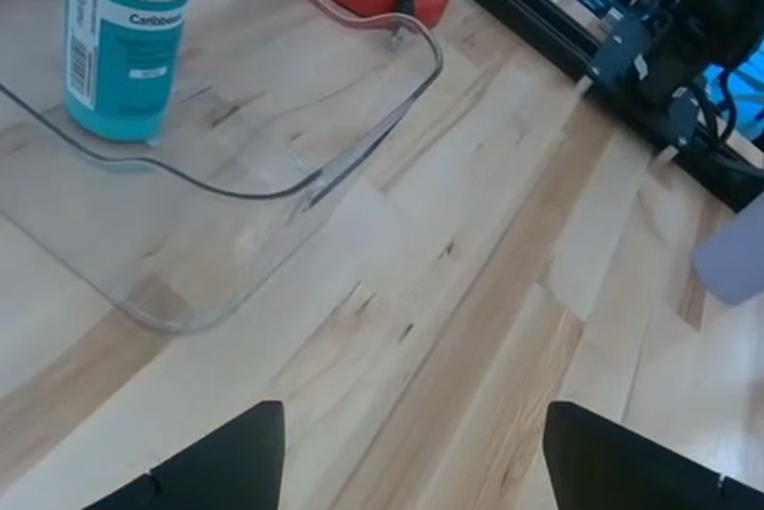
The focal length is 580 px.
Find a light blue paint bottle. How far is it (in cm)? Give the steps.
Location: (126, 22)
Edges: (67, 65), (176, 65)
Span in pixels = 176 − 67 = 109 px
Real span ≈ 4.9 cm
Depth = focal length × real span / span in pixels = 580 × 4.9 / 109 = 26.1 cm
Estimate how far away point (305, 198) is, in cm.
33.9
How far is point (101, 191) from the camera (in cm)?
28.3
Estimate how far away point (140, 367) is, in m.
0.246
